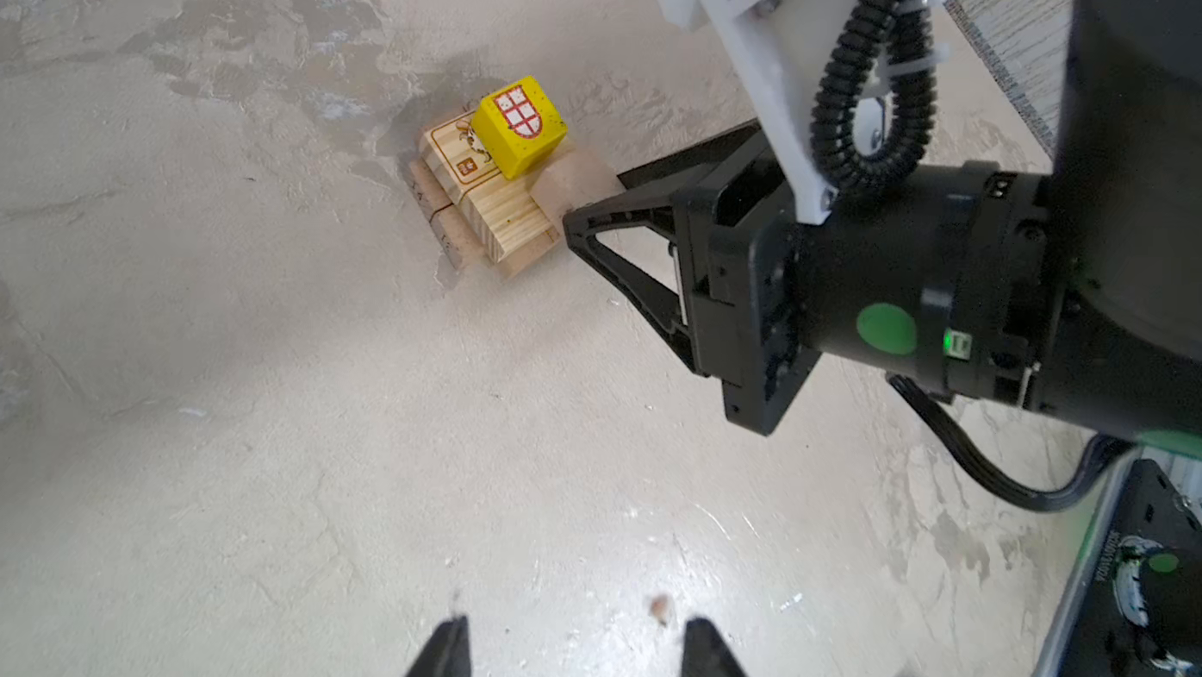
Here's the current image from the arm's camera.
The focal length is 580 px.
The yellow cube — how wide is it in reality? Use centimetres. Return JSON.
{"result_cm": 3}
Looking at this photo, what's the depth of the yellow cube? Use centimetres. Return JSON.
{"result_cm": 24}
